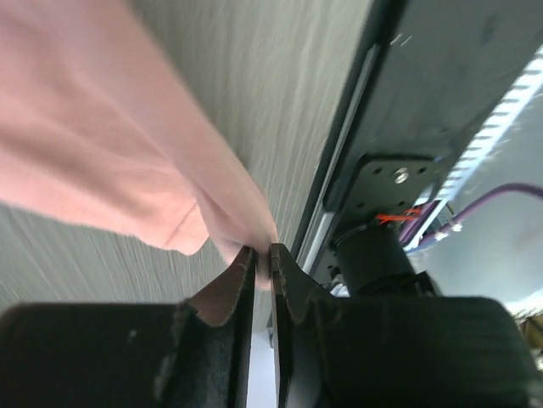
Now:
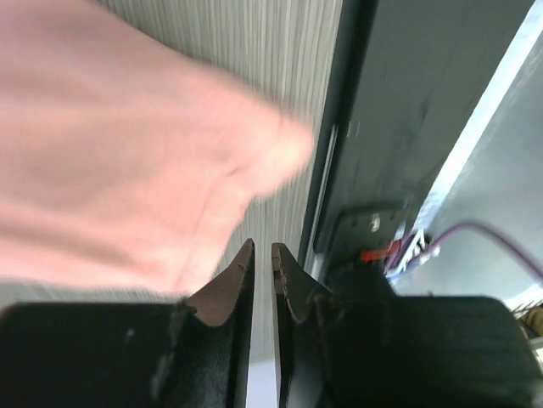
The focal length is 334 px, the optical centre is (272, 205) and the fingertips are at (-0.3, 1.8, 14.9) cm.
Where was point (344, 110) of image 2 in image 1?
[393, 15]
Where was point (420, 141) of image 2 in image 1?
[473, 73]
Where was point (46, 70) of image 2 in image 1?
out of view
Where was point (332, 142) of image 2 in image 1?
[368, 65]
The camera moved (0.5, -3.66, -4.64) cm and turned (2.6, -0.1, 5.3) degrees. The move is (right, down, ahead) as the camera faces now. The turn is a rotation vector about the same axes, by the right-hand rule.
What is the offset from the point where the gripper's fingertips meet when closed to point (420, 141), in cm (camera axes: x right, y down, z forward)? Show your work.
Match in image 1: (473, 73)
Lens distortion: small
Without the rotation = (473, 73) rotated by (-2.6, 0.1, -5.3) degrees = (458, 73)
Shift in y = 73 - 141 = -68 px
Pixels from centre = 73 - 205 = -132 px
Depth = (focal length · move down - pixels from centre · move ahead) / shift = (334 · (-3.66) - (-132) · (-4.64)) / (-68) = (-1222.44 - 612.48) / (-68) = -1834.92 / (-68) = 27.0 cm
Right of the camera = (x - centre x) · depth / focal length = (420 - 272) · 27.0 / 334 = 12.0 cm
Down from the camera = (y - centre y) · depth / focal length = (141 - 205) · 27.0 / 334 = -5.2 cm
From the fingertips = (right, down, depth) - fingertips = (12.0, -5.2, 27.0) - (-0.3, 1.8, 14.9) = (12.3, -7.0, 12.1) cm
Between the fingers? no
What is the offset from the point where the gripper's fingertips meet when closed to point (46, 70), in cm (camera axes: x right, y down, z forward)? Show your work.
Match in image 1: out of view, so can't triangulate
Estimated depth ≈ 16.1 cm
Right of the camera ≈ -11.1 cm
Down from the camera ≈ -6.6 cm
From the fingertips = (right, down, depth) - fingertips = (-11.1, -6.6, 16.1) - (-0.3, 1.8, 14.9) = (-10.8, -8.4, 1.2) cm
Between the fingers? no
